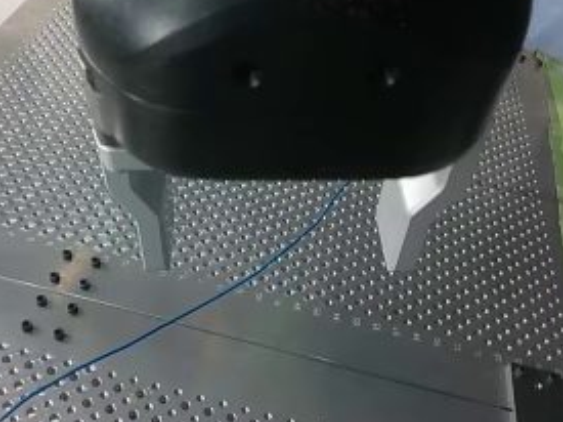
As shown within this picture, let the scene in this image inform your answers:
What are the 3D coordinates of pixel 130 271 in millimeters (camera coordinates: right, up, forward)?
(-151, -60, 611)

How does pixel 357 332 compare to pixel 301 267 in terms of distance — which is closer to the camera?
pixel 357 332

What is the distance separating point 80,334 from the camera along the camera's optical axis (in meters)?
0.549

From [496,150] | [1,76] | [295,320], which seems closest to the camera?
[295,320]

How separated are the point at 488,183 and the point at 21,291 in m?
0.576

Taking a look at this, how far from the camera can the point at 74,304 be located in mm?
568

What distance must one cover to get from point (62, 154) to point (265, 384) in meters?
0.365

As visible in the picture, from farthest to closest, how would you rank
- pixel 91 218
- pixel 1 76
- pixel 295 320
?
pixel 1 76 > pixel 91 218 > pixel 295 320

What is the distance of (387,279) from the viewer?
668 mm

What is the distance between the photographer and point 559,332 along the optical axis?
66.0cm

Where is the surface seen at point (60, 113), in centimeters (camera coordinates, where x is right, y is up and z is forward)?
(-27.6, 12.2, 76.5)

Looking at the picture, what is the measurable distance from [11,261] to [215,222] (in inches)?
8.49

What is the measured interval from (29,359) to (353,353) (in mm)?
295

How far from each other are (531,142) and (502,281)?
0.944ft

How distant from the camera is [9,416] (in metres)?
0.481

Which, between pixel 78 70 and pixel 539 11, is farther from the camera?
pixel 539 11

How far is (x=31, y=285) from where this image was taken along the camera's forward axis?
0.576m

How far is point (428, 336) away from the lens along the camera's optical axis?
62.3 cm

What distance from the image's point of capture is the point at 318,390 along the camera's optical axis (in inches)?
21.94

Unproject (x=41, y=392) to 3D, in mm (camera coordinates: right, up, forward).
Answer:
(-200, -151, 502)

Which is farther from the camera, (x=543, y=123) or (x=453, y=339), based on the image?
(x=543, y=123)

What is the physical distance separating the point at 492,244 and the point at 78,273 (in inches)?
18.20

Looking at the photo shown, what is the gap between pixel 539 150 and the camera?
89.3cm
